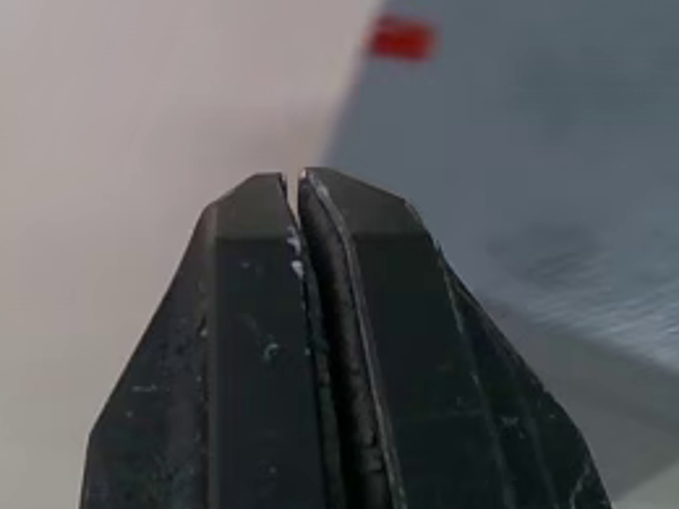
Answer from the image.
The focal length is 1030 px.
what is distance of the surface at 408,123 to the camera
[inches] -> Approximately 5.9 in.
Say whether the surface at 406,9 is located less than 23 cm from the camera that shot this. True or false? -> true
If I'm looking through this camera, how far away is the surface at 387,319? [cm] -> I'd say 7.0 cm.
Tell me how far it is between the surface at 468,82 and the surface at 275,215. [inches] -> Close to 3.2 in.
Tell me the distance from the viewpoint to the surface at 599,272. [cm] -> Depth: 14.4 cm.
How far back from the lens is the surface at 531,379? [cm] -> Maybe 7.3 cm.
